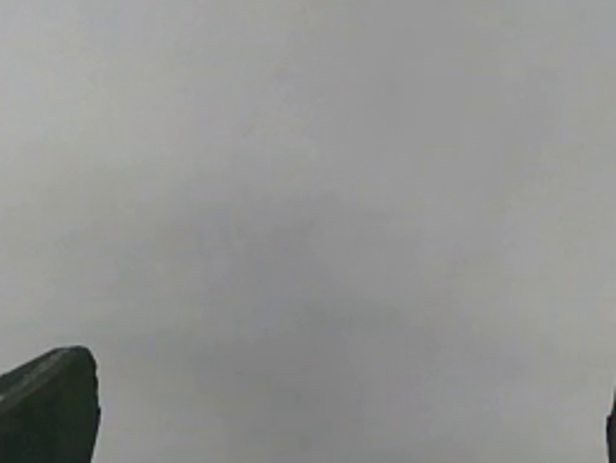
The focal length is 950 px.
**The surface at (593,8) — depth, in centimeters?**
31.8 centimeters

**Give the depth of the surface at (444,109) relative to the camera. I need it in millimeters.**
314 millimeters

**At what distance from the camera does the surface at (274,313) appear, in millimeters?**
313 millimeters

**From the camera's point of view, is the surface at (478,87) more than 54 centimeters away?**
No

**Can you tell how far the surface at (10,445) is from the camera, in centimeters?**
11.8 centimeters

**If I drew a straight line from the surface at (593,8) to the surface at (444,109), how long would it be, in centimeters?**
6.3 centimeters

